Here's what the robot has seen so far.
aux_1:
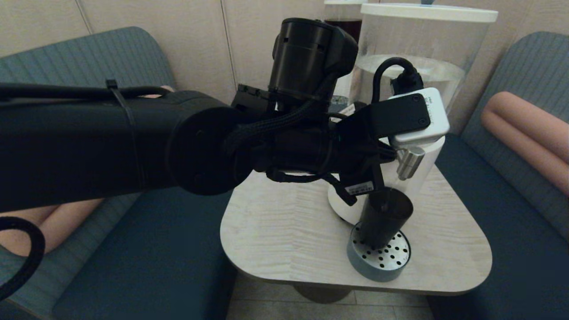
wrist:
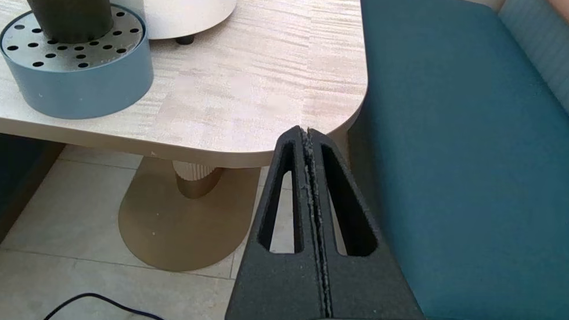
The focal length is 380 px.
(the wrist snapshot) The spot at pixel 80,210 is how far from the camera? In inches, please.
41.8 inches.
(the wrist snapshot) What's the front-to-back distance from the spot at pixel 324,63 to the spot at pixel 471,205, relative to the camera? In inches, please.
11.5 inches.
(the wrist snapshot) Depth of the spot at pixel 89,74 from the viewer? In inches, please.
11.5 inches.
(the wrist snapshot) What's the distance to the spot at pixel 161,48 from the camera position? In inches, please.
15.8 inches.
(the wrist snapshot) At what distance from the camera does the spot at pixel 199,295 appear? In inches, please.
37.6 inches.
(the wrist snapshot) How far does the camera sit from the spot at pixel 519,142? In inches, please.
33.7 inches.
